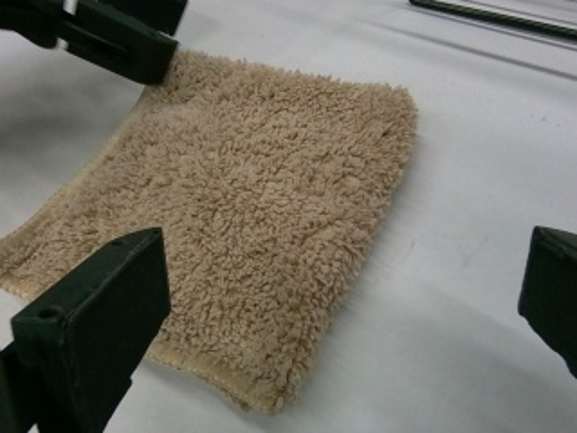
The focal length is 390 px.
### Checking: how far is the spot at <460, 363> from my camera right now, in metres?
It's 0.114m away.

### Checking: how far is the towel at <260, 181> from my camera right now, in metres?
It's 0.148m away.

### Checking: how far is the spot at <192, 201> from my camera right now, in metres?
It's 0.149m away.

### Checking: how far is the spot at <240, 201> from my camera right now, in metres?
It's 0.143m away.

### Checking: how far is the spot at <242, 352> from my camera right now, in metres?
It's 0.119m away.

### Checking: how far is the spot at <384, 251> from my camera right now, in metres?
It's 0.139m away.

